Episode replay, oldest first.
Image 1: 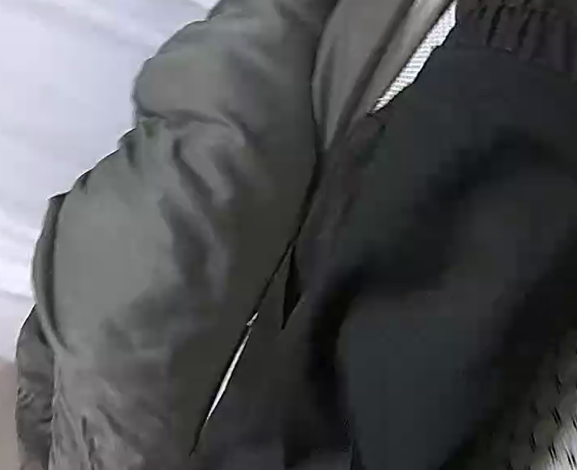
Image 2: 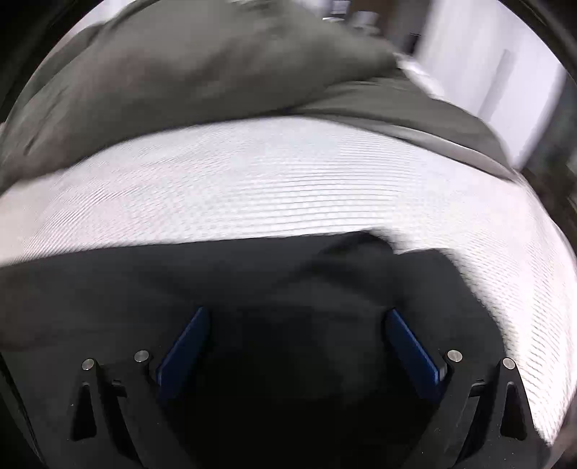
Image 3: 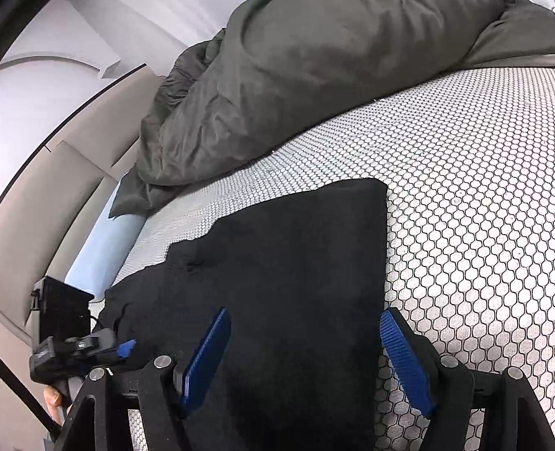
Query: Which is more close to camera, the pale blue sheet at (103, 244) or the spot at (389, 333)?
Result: spot at (389, 333)
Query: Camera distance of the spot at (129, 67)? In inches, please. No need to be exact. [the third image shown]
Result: 52
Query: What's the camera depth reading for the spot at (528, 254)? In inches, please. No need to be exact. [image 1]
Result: 4
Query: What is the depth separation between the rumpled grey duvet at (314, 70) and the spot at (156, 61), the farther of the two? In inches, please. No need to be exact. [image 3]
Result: 37
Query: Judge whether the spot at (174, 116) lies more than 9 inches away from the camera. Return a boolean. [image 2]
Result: True
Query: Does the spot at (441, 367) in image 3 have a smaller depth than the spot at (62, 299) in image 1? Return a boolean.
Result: True
